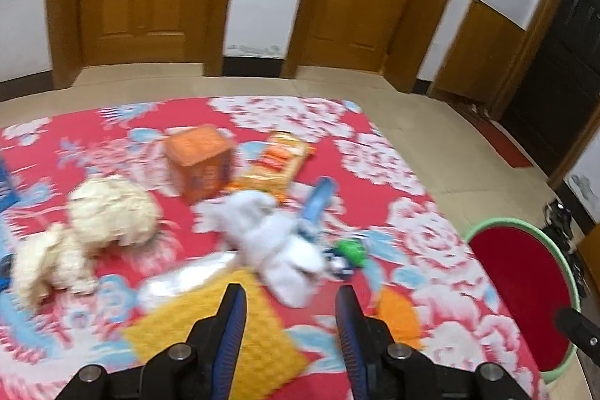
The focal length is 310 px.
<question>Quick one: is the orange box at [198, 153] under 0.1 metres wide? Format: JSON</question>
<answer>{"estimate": true}</answer>
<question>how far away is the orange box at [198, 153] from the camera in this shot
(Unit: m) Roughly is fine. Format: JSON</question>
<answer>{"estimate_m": 0.23}</answer>
